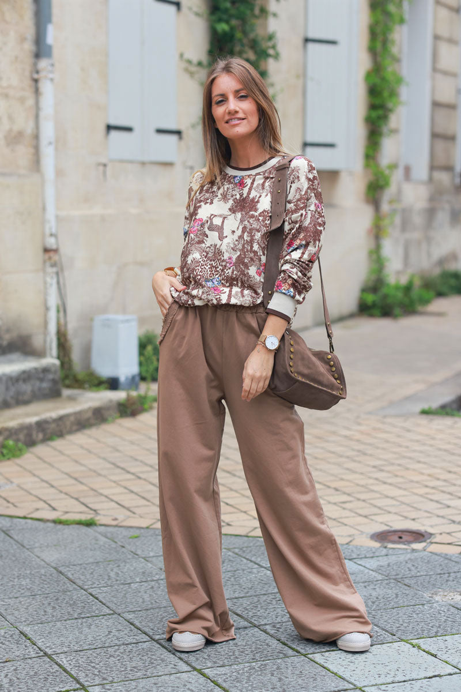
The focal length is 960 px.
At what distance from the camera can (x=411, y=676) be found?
2.79m

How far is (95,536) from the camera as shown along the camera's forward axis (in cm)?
420

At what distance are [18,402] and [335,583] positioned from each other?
145 inches

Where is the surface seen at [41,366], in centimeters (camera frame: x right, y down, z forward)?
(-126, 14, 637)

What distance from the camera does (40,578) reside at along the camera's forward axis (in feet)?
12.1

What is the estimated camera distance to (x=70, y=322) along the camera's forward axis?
735cm

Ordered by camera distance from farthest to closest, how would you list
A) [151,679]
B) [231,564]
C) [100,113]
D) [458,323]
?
[458,323]
[100,113]
[231,564]
[151,679]

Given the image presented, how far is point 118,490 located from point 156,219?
3787 mm

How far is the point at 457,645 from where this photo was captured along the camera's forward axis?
3.01 meters

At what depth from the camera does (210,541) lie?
2957 millimetres

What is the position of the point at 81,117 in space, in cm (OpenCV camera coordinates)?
(-115, -176, 739)

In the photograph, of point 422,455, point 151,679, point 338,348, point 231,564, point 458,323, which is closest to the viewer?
point 151,679

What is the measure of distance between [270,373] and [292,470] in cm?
32

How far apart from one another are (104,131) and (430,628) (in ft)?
17.9

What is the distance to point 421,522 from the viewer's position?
14.3 feet

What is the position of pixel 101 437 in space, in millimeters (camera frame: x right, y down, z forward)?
(-821, 580, 6086)

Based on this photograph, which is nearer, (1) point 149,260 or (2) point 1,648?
(2) point 1,648

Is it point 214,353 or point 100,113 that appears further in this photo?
point 100,113

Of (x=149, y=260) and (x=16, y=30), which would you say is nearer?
(x=16, y=30)

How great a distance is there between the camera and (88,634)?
3139 mm

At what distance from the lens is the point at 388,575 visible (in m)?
3.69

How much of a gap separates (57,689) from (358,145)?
9.26 metres

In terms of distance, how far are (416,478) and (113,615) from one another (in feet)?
7.53
